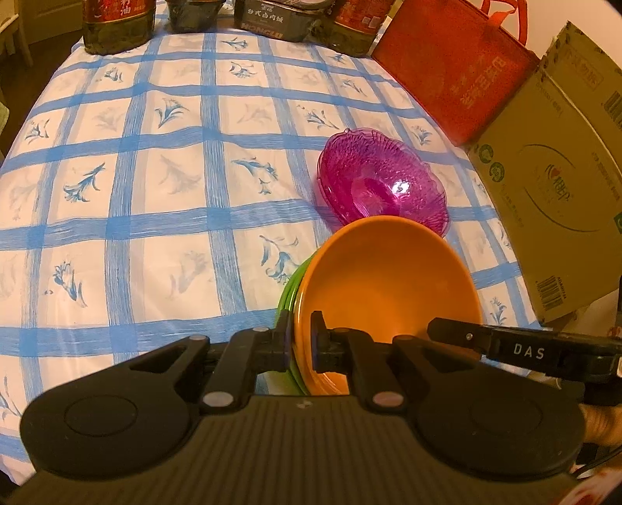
(1) How far off is pixel (490, 377) from whoever took this picture?
Solution: Seen from the camera, pixel (490, 377) lies at a depth of 61 millimeters.
(2) how far away is pixel (423, 201) from the camera in this shot
Solution: The image puts pixel (423, 201) at a depth of 369 millimeters.
(3) At what distance from the camera does pixel (465, 327) appear?
Solution: Pixel (465, 327) lies at roughly 169 millimeters from the camera.
